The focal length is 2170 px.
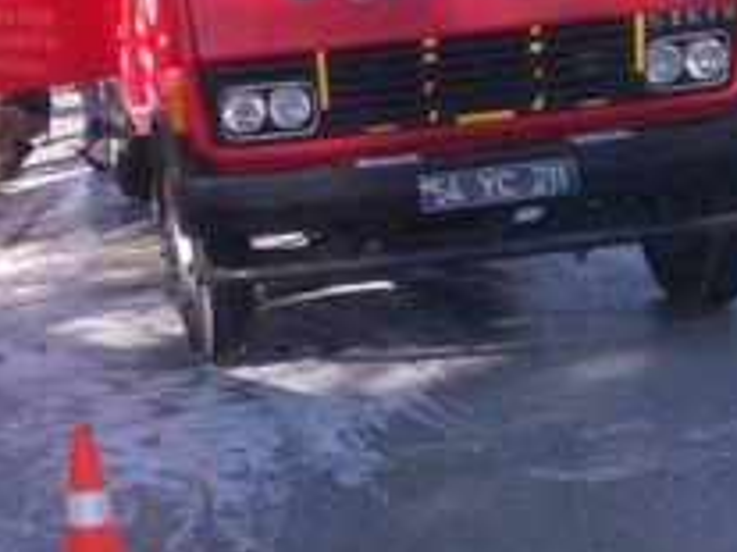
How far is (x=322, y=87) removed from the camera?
7.34 meters

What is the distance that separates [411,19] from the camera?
7.34 m

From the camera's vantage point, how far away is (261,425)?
23.5ft

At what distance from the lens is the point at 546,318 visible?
8.49 metres

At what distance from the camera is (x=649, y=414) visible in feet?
22.9

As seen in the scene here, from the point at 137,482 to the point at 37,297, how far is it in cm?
324

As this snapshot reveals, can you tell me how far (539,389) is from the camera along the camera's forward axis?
292 inches

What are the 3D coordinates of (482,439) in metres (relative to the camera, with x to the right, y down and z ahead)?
(0.35, 0.51, 6.83)

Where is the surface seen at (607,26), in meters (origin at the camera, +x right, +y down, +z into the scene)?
(0.82, -0.86, 7.50)

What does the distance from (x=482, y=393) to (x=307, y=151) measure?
1.01 metres

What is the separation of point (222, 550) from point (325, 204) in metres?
1.77

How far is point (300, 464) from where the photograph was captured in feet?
21.9

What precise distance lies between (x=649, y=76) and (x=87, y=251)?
4.05m

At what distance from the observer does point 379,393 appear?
24.6 ft

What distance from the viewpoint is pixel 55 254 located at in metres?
10.8

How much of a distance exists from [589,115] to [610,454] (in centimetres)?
149

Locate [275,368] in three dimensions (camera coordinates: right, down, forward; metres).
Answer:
(-0.34, 0.34, 7.95)
